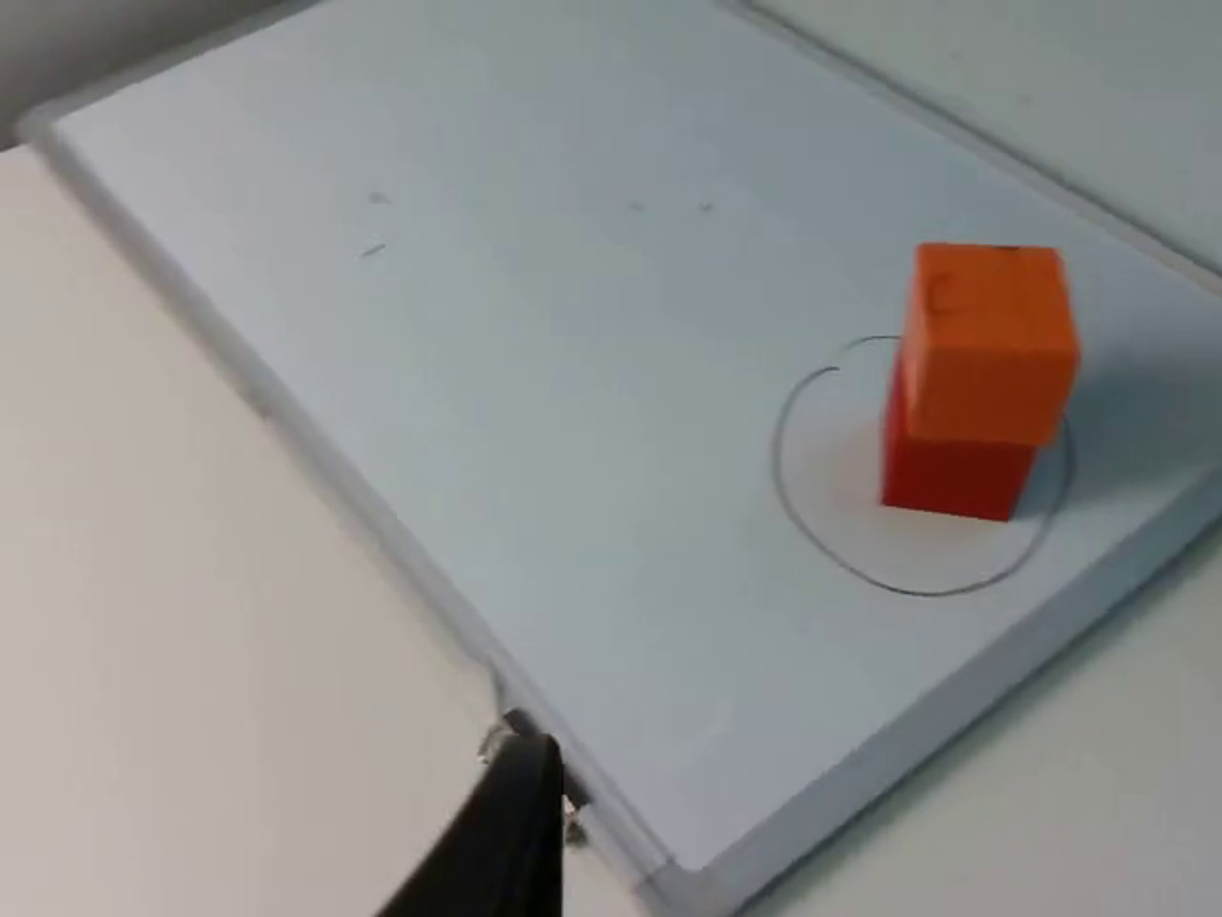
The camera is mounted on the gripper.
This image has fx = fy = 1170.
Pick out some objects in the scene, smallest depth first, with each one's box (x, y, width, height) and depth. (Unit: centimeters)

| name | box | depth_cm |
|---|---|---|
| orange block | [901, 243, 178, 202] | 39.7 |
| red block | [882, 361, 155, 161] | 45.4 |
| whiteboard | [31, 0, 1191, 913] | 56.2 |

